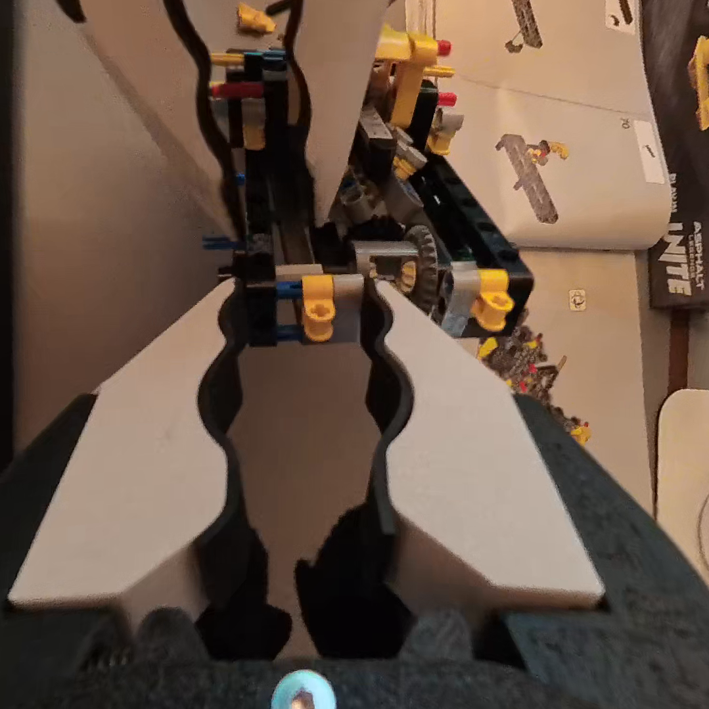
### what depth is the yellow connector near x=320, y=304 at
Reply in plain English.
Approximately 13 centimeters.

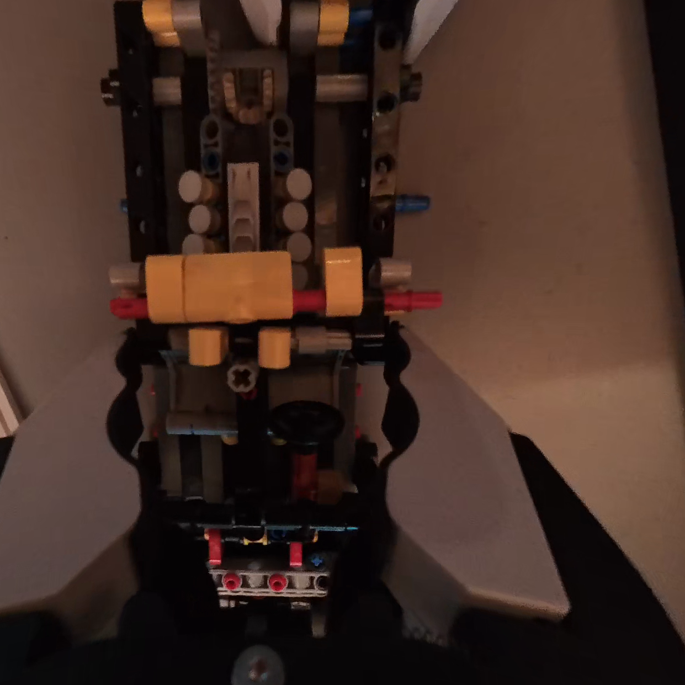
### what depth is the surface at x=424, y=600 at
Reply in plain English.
Approximately 7 centimeters.

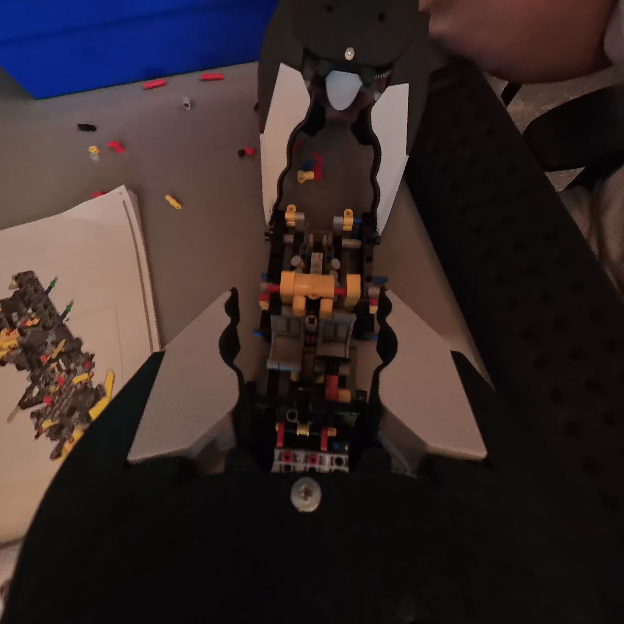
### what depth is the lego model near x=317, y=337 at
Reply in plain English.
Approximately 16 centimeters.

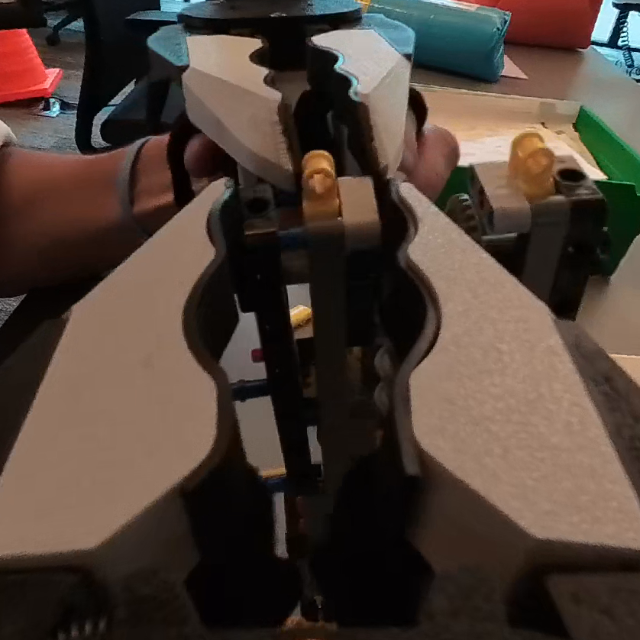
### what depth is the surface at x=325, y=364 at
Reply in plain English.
Approximately 14 centimeters.

